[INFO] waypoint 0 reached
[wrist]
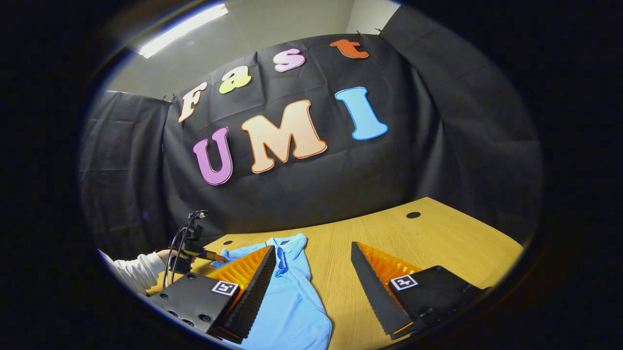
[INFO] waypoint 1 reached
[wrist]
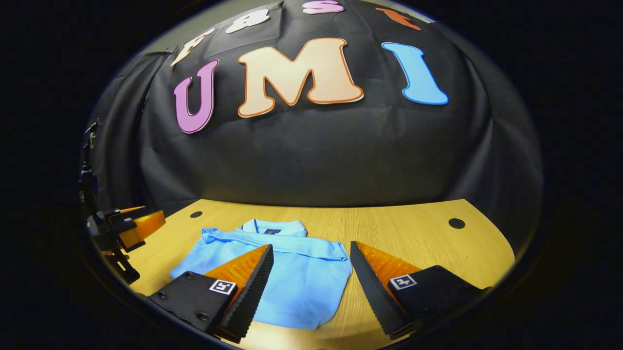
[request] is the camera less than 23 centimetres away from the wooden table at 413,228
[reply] no
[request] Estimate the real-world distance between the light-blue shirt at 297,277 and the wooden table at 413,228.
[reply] 29.7 centimetres
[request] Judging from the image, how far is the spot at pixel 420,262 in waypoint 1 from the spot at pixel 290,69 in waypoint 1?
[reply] 61.1 centimetres
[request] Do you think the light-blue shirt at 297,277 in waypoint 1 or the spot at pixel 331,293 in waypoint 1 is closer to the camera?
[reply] the spot at pixel 331,293 in waypoint 1
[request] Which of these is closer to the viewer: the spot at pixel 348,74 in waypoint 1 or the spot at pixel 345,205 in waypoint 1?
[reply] the spot at pixel 348,74 in waypoint 1
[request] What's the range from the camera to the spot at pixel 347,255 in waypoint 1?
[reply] 26.8 centimetres
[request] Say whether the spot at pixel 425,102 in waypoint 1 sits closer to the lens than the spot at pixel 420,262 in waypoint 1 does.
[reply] no
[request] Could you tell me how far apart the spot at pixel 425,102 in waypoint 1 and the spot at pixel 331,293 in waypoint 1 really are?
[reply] 55.4 centimetres
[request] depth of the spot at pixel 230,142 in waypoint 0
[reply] 68.1 centimetres
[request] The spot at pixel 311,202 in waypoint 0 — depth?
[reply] 66.6 centimetres
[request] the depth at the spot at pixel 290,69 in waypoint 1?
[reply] 33.3 centimetres
